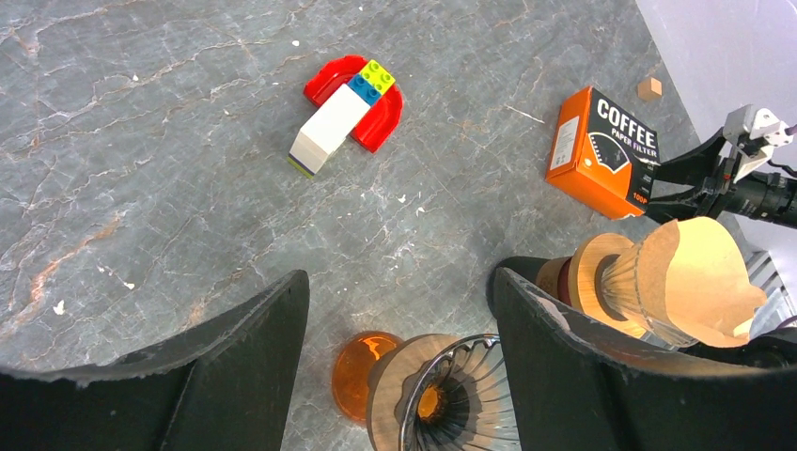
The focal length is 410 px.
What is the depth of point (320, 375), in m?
0.38
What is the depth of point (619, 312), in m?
0.35
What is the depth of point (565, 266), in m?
0.39
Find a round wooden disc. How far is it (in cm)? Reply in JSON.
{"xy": [607, 244], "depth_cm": 36.9}
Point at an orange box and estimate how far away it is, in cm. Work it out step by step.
Pixel: (604, 152)
Endpoints: (558, 127), (652, 182)
Apparent size = sqrt((652 - 558)^2 + (182 - 127)^2) = 109 px
Actual size ≈ 14.9 cm
Depth = focal length * actual size / apparent size = 410 * 14.9 / 109 = 56.0 cm
